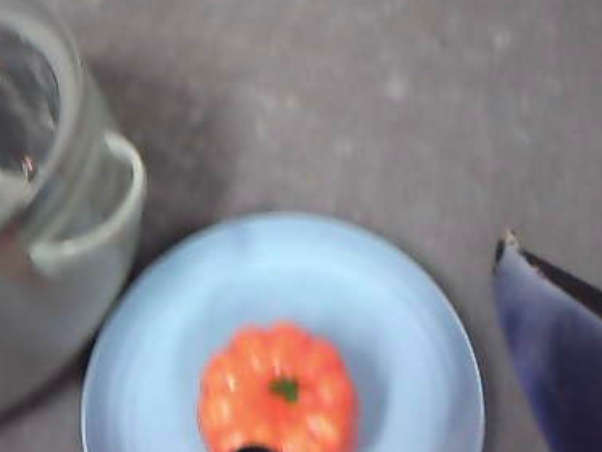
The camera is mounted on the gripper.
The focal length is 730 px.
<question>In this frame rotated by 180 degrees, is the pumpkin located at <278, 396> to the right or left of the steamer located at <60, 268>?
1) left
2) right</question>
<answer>1</answer>
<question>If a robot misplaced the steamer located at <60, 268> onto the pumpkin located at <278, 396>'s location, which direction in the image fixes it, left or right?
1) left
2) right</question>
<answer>1</answer>
